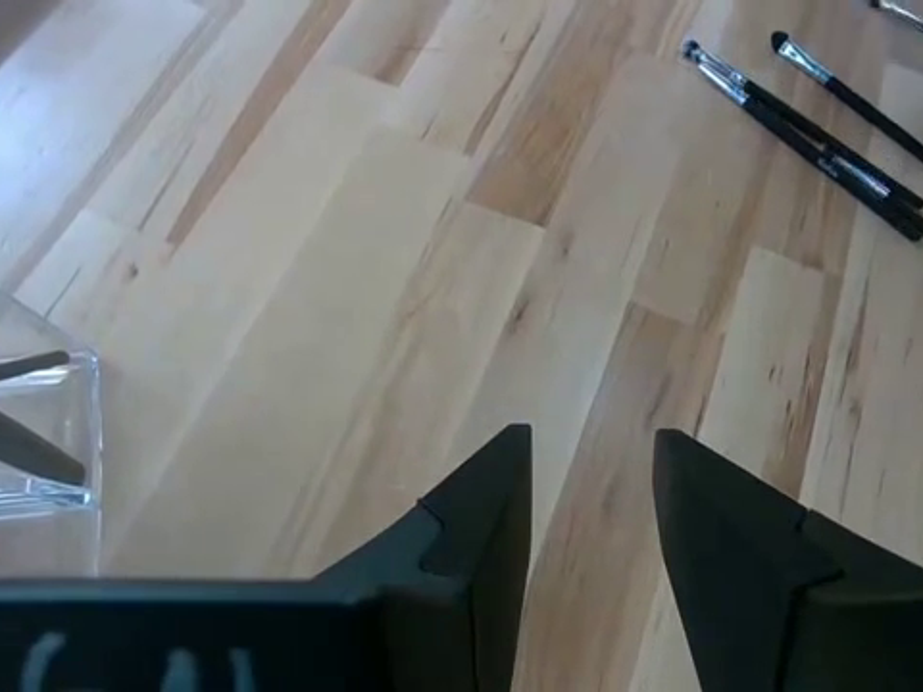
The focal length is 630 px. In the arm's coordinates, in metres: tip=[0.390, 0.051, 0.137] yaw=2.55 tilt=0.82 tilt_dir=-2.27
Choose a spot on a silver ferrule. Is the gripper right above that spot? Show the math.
Silver ferrule: pixel (789, 50)
Going straight down, the gripper lands at: (538, 563)
Offset right in the picture ≈ 0.128 m
Offset up in the picture ≈ 0.255 m
Picture right, in the arm's axes = (cos(yaw), sin(yaw)) = (cos(2.55), sin(2.55)) = (-0.830, 0.558)
Picture up, in the arm's axes = (-sin(yaw), cos(yaw)) = (-0.558, -0.830)
Move = offset right × picture right + offset up × picture up = 0.128 × (-0.830, 0.558) + 0.255 × (-0.558, -0.830) = (-0.249, -0.140) m
Target = tip + move = (0.390, 0.051) + (-0.249, -0.140) = (0.141, -0.089) m
Distance to move = √((-0.249)² + (-0.140)²) = 0.286 m
Lined up (within 0.02 m)? 0.286 ≥ 0.02, so no
